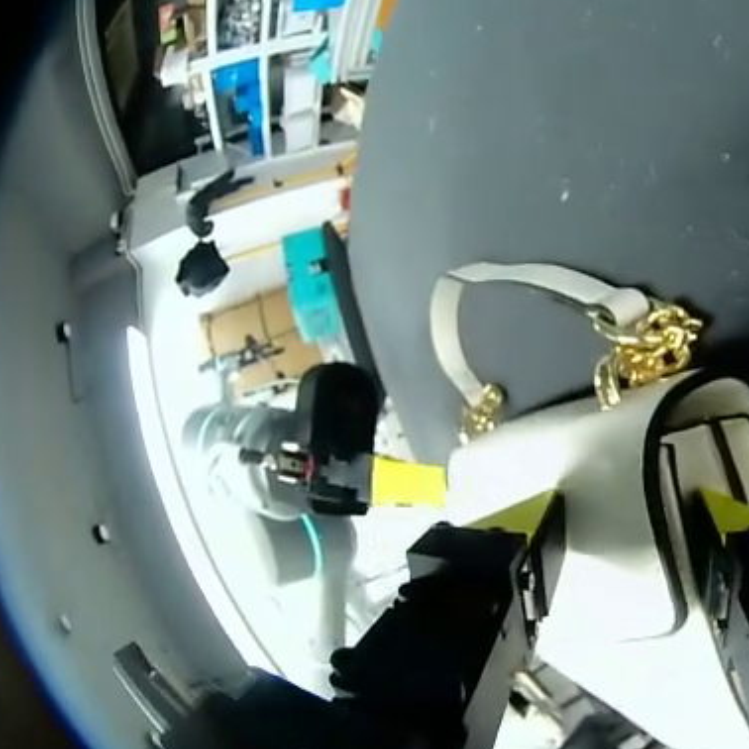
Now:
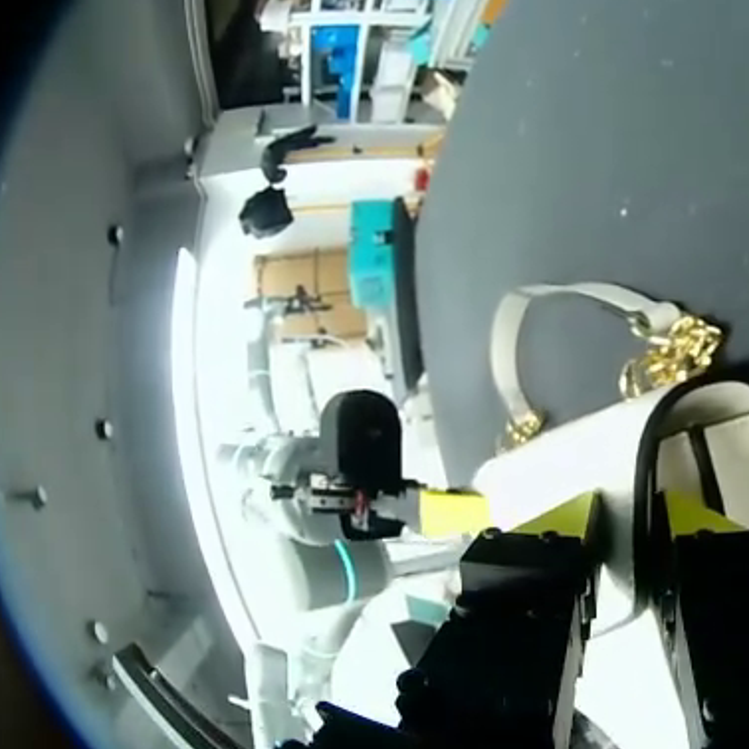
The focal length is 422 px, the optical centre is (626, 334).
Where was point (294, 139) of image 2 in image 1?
[214, 188]
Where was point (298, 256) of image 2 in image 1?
[241, 305]
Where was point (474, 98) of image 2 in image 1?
[378, 103]
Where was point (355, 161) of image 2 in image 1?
[278, 195]
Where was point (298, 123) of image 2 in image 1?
[215, 171]
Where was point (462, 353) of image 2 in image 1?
[418, 373]
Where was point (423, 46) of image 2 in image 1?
[324, 64]
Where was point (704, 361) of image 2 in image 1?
[683, 352]
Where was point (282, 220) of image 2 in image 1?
[218, 273]
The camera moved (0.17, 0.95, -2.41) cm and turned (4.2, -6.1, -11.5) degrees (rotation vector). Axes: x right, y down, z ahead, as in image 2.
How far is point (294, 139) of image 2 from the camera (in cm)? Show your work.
Same point in image 1: (214, 188)
Lens distortion: too large to triangulate
Depth by eye ≈ 222.3 cm
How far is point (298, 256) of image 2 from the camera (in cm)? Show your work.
Same point in image 1: (241, 305)
Lens distortion: too large to triangulate
Depth by eye ≈ 256.7 cm
